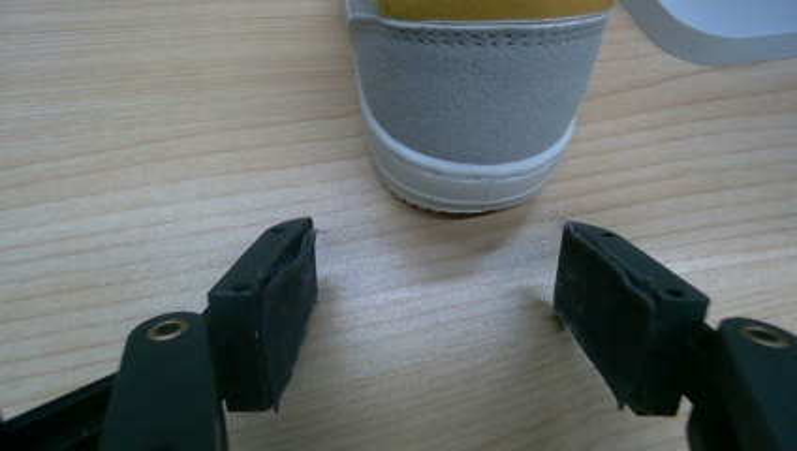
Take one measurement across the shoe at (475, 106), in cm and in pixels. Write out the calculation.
True size ≈ 4.8 cm
Edge pixels: (361, 106), (578, 106)
Size in pixels = 578 - 361 = 217 px
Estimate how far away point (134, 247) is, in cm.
11.2
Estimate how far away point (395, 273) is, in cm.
11.1
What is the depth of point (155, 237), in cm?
11.4
